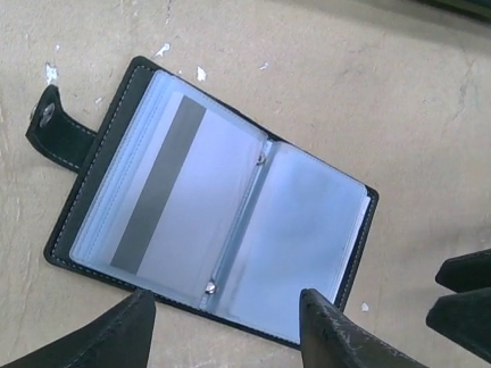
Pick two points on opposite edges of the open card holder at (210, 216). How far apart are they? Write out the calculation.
True size: about 18.0 cm
Edge pixels: (28, 136), (360, 253)
Size in the image = sqrt((360 - 28)^2 + (253 - 136)^2) = 352 px
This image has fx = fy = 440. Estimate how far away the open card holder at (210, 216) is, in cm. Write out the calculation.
Depth = focal length * true size / size in the image = 440 * 18.0 / 352 = 22.5 cm
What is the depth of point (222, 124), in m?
0.22
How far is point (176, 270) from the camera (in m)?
0.21
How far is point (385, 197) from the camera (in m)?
0.28
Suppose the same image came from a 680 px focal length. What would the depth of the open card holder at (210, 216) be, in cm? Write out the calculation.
Depth = focal length * true size / size in the image = 680 * 18.0 / 352 = 34.8 cm
